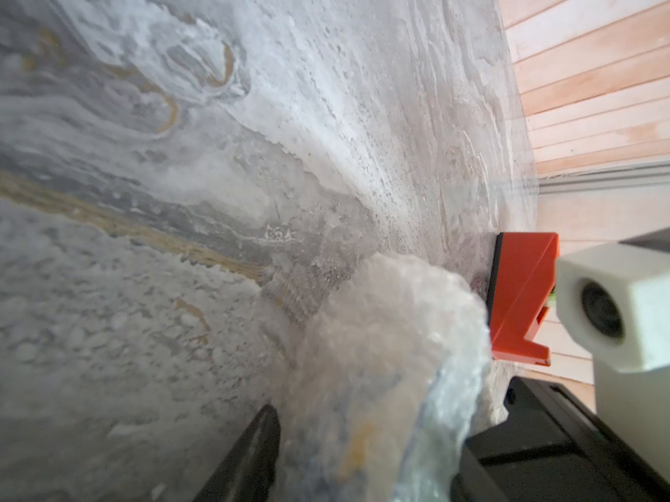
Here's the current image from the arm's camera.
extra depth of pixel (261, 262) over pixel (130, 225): 0.03 metres
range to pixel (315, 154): 0.12 metres
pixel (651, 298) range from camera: 0.07 metres
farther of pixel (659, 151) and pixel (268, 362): pixel (659, 151)
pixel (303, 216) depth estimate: 0.12 metres
